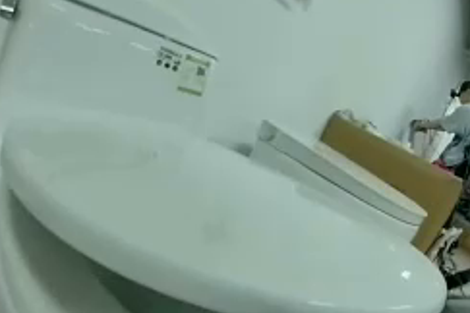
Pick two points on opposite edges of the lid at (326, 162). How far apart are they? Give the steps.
Real size ~ 65.0 cm
Edges: (262, 124), (423, 220)
Size in the image = sqrt((423 - 262)**2 + (220 - 124)**2) = 187 px
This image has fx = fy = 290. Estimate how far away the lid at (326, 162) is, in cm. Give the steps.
Distance = focal length * real size / size in the image = 290 * 65.0 / 187 = 100.8 cm
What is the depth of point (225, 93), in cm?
103.6
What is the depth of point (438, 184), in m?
1.36
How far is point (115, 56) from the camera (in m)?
0.42
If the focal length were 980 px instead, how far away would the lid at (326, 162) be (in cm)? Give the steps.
Distance = focal length * real size / size in the image = 980 * 65.0 / 187 = 340.6 cm
